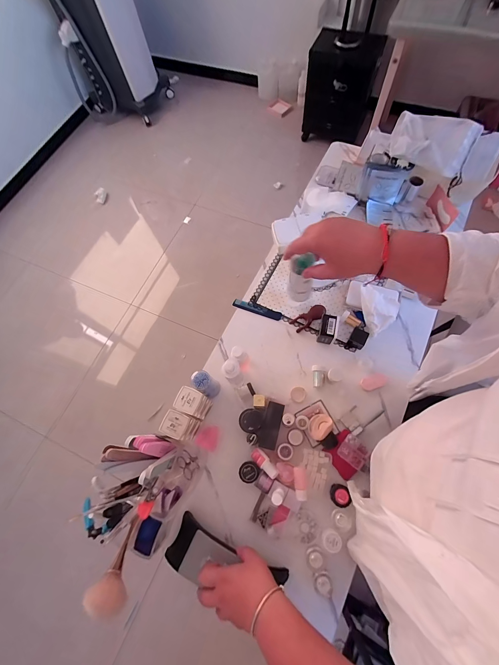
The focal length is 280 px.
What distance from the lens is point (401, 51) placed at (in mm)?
1273

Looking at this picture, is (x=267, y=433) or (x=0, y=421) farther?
(x=0, y=421)

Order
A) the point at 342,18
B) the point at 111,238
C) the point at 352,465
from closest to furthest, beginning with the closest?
the point at 352,465 → the point at 342,18 → the point at 111,238

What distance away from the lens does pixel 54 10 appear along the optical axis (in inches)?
65.78

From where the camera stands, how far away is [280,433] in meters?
0.578

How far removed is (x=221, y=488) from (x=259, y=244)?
1.488 m

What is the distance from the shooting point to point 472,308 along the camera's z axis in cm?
35.9

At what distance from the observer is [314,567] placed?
0.485 m

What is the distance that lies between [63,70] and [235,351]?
2.462 meters

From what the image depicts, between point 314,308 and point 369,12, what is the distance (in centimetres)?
216.7

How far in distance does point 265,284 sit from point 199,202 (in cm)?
134.1

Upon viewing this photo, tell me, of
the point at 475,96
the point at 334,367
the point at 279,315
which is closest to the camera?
the point at 334,367

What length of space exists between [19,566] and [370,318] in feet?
7.119

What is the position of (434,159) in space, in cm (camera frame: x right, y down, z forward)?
(45.6, -42.5, 68.1)

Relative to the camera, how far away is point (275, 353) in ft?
2.154

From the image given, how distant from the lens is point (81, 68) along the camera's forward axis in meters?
1.922

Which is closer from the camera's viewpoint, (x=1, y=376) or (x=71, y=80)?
(x=1, y=376)

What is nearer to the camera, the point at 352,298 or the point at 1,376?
the point at 352,298

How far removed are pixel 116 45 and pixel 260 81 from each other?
3.176ft

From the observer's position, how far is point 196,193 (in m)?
1.979

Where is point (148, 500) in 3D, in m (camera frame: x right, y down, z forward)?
(-0.168, 0.280, 0.459)

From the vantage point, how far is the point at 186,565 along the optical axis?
47.9 centimetres

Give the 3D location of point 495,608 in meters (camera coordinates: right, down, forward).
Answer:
(0.147, 0.165, 0.159)
